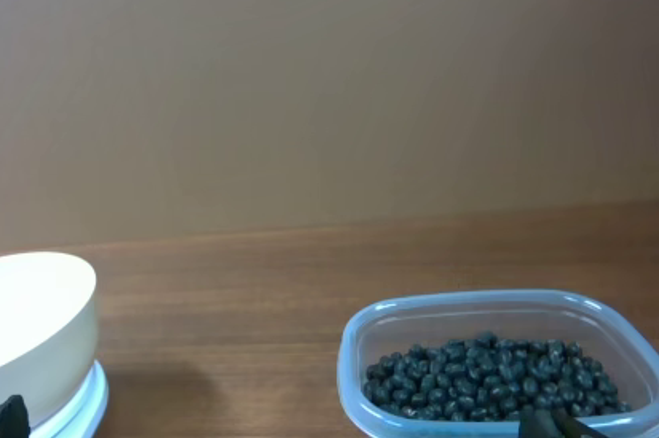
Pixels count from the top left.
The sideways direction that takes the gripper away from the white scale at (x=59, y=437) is right.
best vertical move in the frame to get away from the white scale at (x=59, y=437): up
